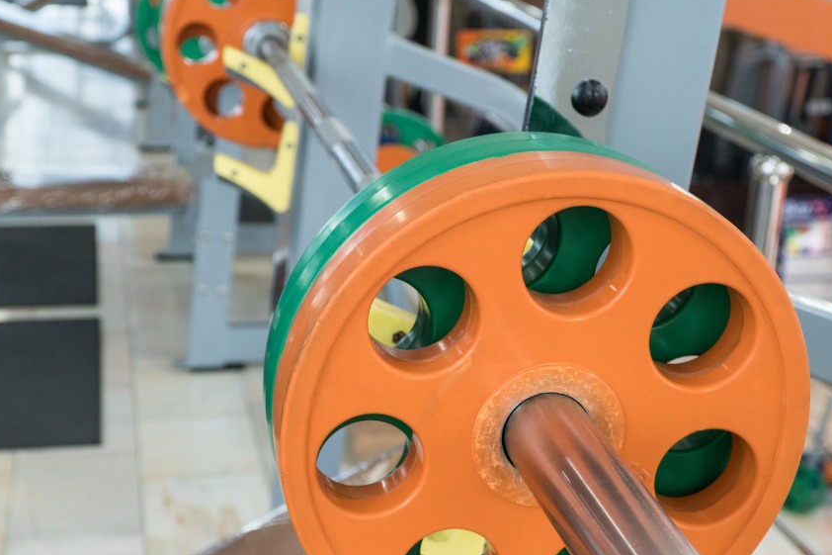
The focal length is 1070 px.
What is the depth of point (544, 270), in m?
0.630
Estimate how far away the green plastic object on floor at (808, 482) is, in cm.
554.3
